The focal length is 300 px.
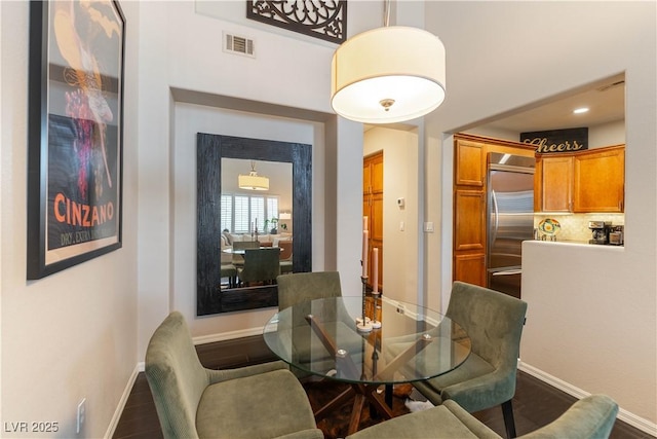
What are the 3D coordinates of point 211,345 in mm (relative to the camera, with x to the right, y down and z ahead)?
(-1157, 1254, 2941)

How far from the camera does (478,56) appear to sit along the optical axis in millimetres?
2936

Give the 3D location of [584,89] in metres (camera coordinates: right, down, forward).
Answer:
(1.84, -0.93, 2.12)

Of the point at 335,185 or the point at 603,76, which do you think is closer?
the point at 603,76

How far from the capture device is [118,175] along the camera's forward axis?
1.78 meters

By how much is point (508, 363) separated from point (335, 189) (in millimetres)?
2170

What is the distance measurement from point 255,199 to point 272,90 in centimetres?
110

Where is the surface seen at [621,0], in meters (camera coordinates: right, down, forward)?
(1.87, -1.39, 1.89)

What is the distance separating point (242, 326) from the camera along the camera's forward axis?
126 inches

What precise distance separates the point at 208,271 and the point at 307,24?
2.74 m

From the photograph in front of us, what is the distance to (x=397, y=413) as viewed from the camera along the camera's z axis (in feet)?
6.25

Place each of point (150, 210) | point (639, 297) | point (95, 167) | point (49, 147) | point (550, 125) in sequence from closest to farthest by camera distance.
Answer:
point (49, 147) < point (95, 167) < point (639, 297) < point (150, 210) < point (550, 125)

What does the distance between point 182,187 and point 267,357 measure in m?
1.81

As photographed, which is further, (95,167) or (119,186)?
(119,186)

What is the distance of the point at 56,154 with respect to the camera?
1.06 meters

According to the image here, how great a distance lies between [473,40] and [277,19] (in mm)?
1978

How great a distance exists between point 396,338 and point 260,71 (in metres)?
2.59

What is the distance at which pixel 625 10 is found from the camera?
186cm

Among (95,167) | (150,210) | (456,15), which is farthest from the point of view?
(456,15)

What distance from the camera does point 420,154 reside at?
3.56 meters

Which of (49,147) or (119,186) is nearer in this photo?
(49,147)

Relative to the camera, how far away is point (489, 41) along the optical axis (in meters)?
2.83

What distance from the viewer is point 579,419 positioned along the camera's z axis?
2.22 ft
